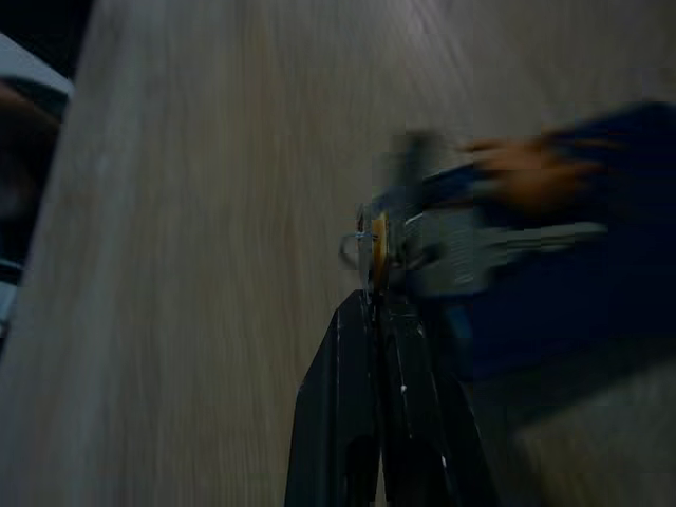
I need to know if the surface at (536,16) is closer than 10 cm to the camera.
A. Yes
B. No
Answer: B
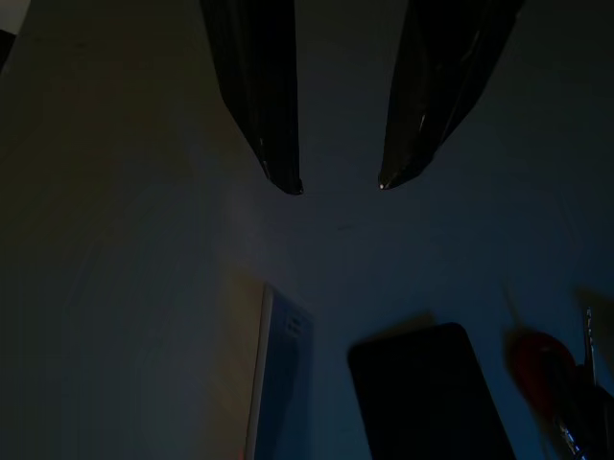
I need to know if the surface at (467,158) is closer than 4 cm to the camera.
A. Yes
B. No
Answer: B
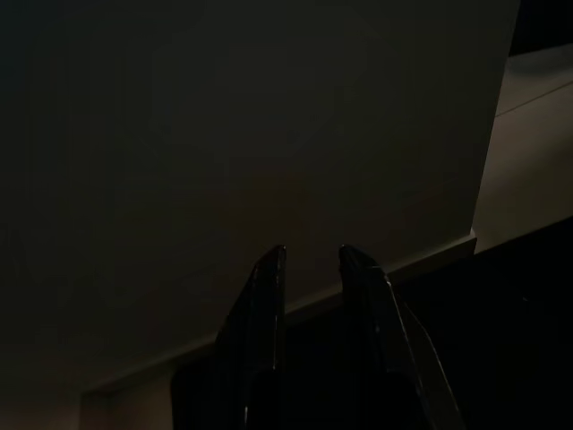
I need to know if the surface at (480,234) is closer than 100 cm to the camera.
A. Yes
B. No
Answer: A
